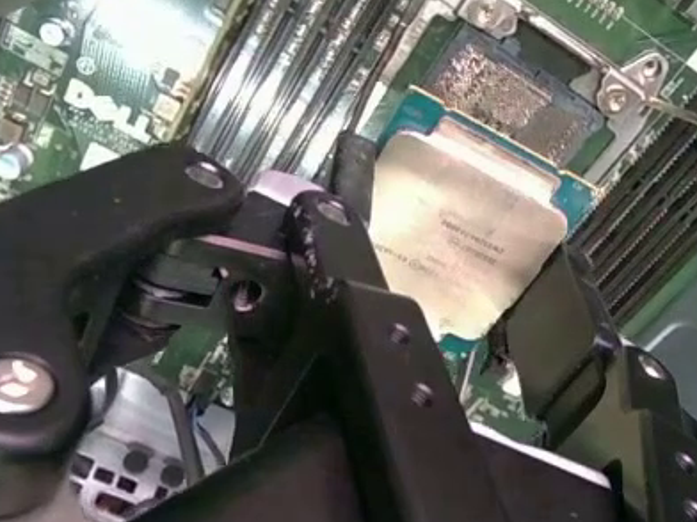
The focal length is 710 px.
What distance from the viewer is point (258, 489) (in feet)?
0.221

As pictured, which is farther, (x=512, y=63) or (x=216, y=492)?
(x=512, y=63)

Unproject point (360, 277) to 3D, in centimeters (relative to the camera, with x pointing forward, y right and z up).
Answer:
(9.8, 0.2, -0.2)

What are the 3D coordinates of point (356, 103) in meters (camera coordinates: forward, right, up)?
(0.209, 0.003, 0.047)

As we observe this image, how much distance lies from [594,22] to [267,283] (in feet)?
0.452

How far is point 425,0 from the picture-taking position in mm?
192

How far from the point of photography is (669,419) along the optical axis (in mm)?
104

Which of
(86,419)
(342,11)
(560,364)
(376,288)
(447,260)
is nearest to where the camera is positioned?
(86,419)

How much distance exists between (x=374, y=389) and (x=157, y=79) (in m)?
0.163

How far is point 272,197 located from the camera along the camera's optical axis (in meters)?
0.121

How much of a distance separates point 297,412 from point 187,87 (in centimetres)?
14.5

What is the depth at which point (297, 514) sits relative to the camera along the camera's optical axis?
67 millimetres

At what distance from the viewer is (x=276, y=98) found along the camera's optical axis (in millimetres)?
210

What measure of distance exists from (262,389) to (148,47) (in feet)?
0.452

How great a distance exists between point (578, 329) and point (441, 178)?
0.039 meters

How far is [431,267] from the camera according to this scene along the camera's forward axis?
14.9 centimetres

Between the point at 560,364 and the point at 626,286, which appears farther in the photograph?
the point at 626,286

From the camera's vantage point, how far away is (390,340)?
8.4cm

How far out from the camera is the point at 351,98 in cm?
20.9

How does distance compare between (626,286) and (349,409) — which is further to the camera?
(626,286)

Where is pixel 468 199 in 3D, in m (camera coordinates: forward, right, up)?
(0.140, 0.024, 0.012)

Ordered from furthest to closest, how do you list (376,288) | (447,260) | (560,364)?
(447,260)
(560,364)
(376,288)

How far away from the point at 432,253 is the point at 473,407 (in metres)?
0.141
